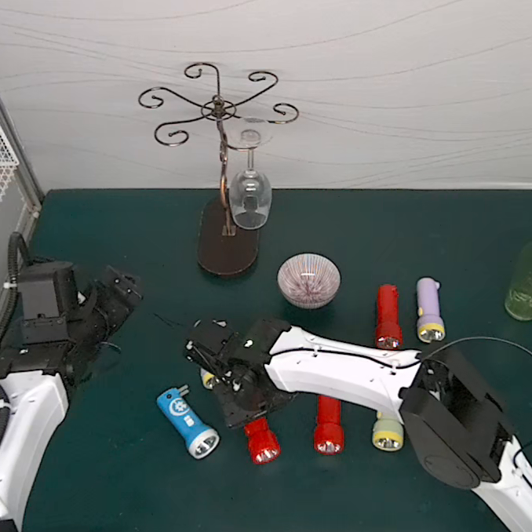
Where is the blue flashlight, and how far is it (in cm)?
(199, 441), 85.4 cm
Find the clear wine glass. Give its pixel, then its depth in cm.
(249, 190), 90.8 cm
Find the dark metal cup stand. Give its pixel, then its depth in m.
(224, 113), 0.921 m
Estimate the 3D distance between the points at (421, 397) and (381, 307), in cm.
49.4
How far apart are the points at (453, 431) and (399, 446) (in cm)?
33.9
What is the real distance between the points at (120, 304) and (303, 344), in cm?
27.2
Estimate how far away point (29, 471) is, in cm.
50.3
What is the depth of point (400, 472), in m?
0.869
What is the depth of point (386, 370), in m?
0.586
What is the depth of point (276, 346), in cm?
67.3
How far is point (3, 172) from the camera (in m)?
0.793
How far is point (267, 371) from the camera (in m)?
0.664
